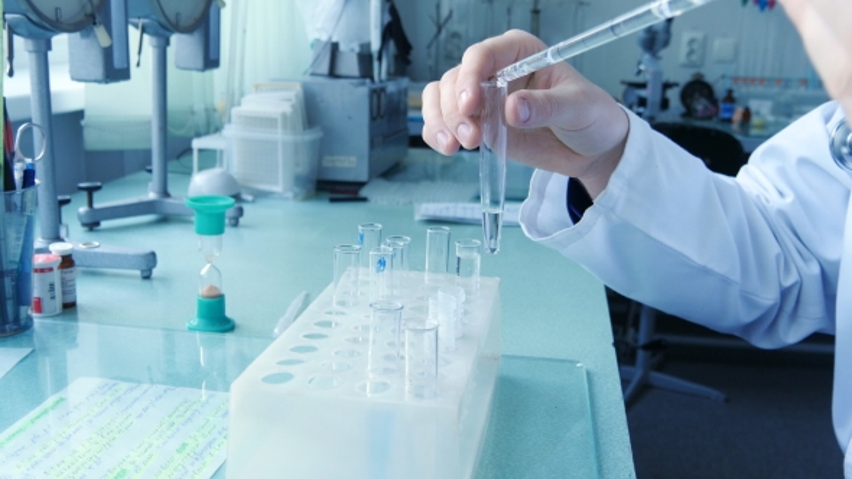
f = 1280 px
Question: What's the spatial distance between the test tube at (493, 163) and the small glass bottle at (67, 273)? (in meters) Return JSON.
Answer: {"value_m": 0.375}

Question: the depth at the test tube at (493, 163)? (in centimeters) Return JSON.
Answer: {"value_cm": 88.4}

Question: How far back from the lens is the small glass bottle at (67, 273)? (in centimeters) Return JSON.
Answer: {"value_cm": 103.2}

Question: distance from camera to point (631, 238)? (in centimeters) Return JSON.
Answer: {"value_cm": 96.5}

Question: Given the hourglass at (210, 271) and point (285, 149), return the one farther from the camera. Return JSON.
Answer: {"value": "point (285, 149)"}

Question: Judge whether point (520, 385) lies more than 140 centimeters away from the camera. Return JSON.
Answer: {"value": false}

